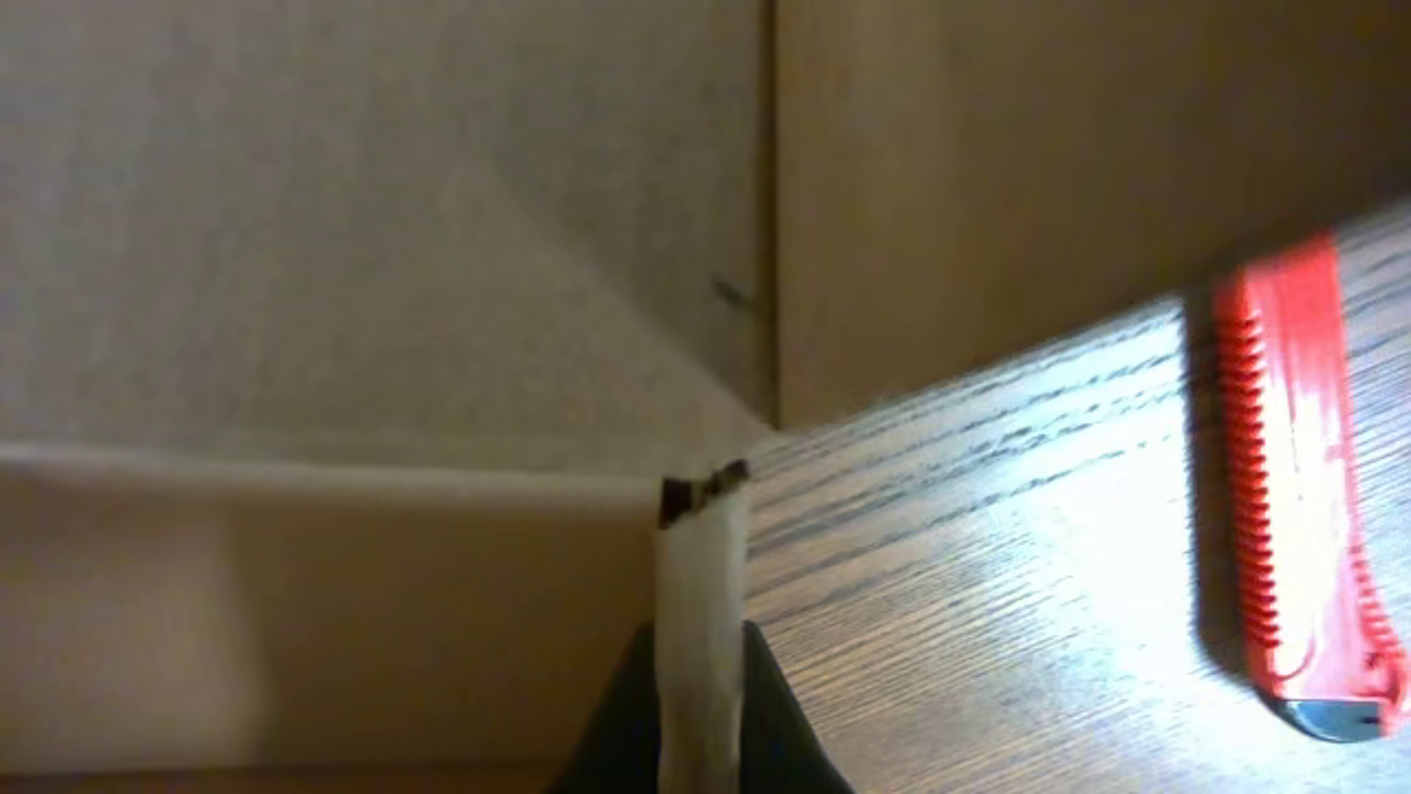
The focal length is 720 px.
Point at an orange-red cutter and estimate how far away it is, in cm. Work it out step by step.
Location: (1319, 640)
Endpoints: (1234, 507), (1355, 486)
Size in pixels = √((1355 − 1234)² + (507 − 486)²) = 123 px
Real size ≈ 2.8 cm
Distance from the camera = focal length × real size ÷ size in pixels = 720 × 2.8 ÷ 123 = 16.4 cm
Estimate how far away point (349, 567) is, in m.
0.164
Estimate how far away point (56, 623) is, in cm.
16.2
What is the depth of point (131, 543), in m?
0.158
